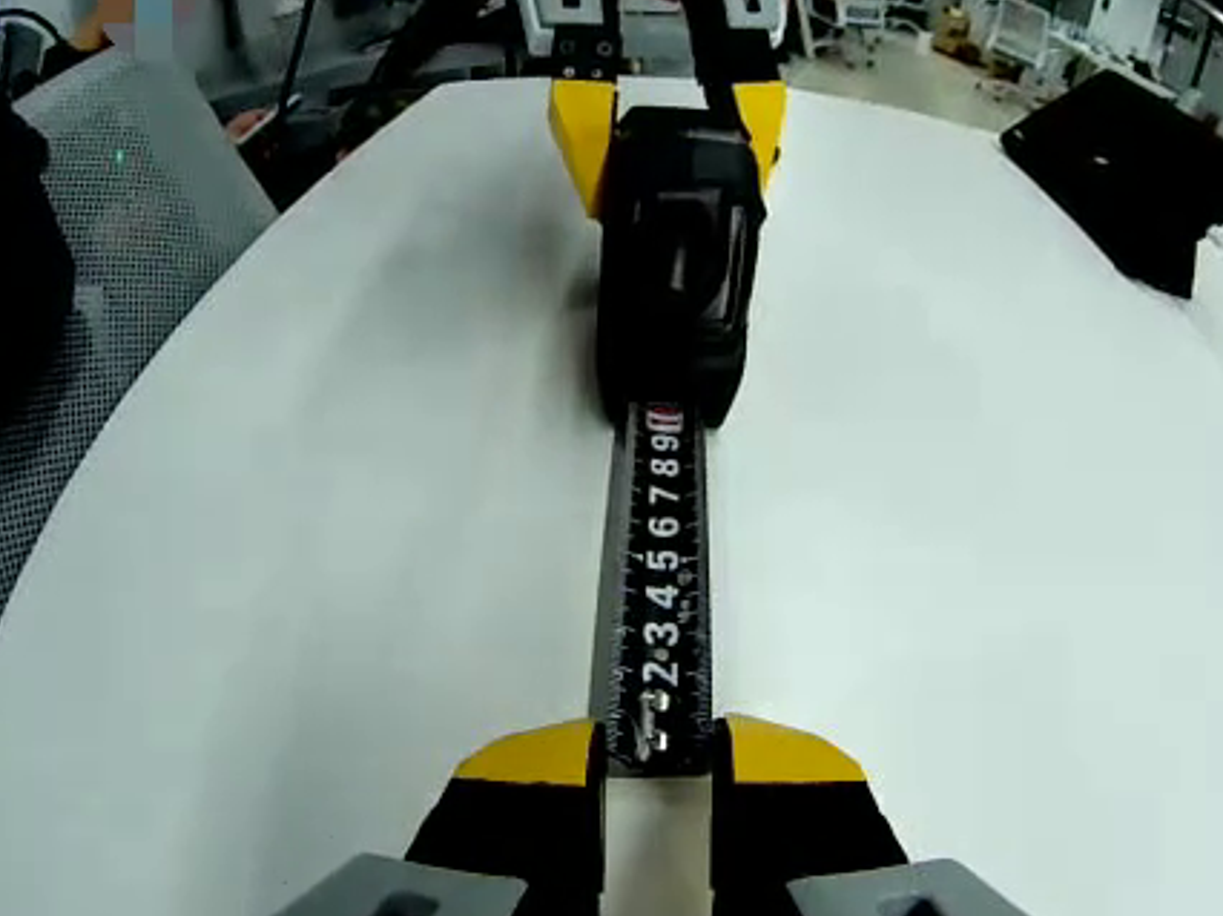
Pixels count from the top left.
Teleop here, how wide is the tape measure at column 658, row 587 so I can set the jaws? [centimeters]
2.5 centimeters.
